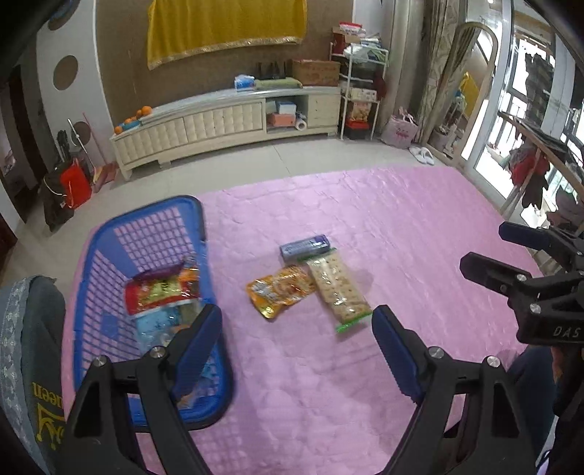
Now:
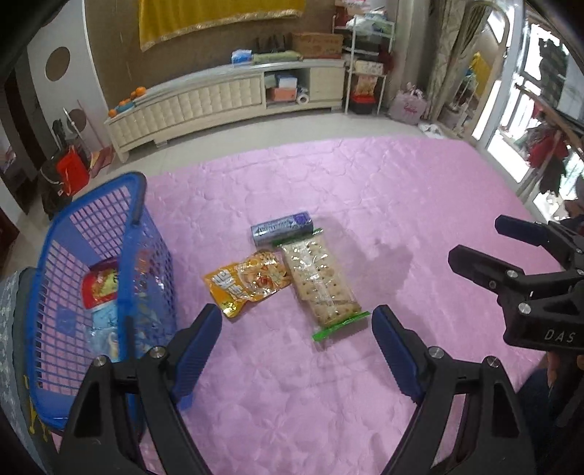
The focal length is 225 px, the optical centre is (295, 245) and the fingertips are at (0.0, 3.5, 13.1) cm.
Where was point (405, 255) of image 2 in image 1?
[403, 268]
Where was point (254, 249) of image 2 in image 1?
[283, 264]
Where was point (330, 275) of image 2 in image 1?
[346, 283]
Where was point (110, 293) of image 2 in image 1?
[157, 300]
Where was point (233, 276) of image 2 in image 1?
[270, 285]
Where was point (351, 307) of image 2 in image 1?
[364, 307]
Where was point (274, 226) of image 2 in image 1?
[299, 246]
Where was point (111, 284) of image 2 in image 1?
[160, 292]
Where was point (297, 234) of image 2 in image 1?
[318, 252]
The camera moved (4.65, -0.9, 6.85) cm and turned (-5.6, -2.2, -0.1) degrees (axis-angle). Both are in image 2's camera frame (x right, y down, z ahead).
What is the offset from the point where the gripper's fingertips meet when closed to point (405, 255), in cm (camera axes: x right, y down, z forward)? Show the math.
Match in image 1: (403, 268)
Lens distortion: too large to triangulate
Estimated depth ≈ 27.8 cm
Right of the camera ≈ 14.9 cm
Down from the camera ≈ 1.4 cm
From the fingertips = (right, down, depth) - fingertips = (14.9, 1.4, 27.8) - (0.0, 3.5, 13.1) = (14.9, -2.1, 14.7) cm
Between the fingers? no
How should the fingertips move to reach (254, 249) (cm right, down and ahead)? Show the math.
Match in image 1: (283, 264)
Lens distortion: small
With the camera's turn undone = (283, 264) rotated by (5.6, 2.2, 0.1) degrees = (292, 242)
Shift in x = 292 - 254 = 38 px
Pixels from centre = 292 - 295 = -3 px
Depth = (focal length * move right - pixels from centre * move ahead) / shift = (225 * 4.65 - (-3) * 6.85) / 38 = (1046.25 - (-20.55)) / 38 = 1066.8 / 38 = 28.1 cm
Right of the camera = (x - centre x) * depth / focal length = (254 - 295) * 28.1 / 225 = -5.1 cm
Down from the camera = (y - centre y) * depth / focal length = (249 - 245) * 28.1 / 225 = 0.5 cm
From the fingertips = (right, down, depth) - fingertips = (-5.1, 0.5, 28.1) - (0.0, 3.5, 13.1) = (-5.1, -3.0, 15.0) cm
Between the fingers? no
